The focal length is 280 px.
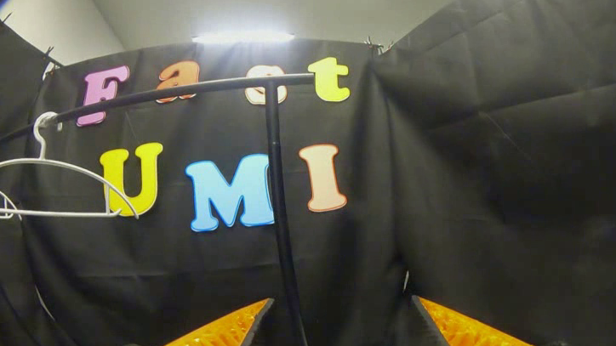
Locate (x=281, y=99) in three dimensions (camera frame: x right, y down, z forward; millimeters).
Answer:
(-125, -374, 1169)

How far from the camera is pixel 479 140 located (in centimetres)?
62.0

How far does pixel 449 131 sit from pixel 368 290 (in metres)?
0.810

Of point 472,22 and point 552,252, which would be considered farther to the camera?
point 472,22

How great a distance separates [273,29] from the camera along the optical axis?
2373 millimetres

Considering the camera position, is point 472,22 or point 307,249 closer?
point 472,22

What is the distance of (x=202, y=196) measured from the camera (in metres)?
0.958

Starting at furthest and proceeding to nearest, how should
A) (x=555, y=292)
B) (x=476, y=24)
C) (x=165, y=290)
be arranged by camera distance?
(x=165, y=290) > (x=476, y=24) > (x=555, y=292)

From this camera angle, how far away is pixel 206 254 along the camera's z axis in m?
0.902

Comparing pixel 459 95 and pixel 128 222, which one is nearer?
pixel 459 95

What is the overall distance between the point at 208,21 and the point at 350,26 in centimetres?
141.4

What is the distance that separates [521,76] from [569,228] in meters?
0.410

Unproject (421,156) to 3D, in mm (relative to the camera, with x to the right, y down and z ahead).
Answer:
(411, -71, 925)

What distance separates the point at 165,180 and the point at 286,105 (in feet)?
2.027

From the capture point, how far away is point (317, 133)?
114.7 centimetres

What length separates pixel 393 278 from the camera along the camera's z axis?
1.082 metres

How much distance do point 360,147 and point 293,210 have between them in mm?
439

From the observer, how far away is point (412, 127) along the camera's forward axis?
1.006 meters

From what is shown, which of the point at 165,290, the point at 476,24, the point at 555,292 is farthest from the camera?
the point at 165,290

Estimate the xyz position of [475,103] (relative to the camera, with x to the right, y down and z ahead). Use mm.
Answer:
(460, -232, 634)

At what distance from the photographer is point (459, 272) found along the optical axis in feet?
2.125

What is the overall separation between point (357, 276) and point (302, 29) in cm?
251.1

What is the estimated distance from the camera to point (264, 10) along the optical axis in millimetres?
2104
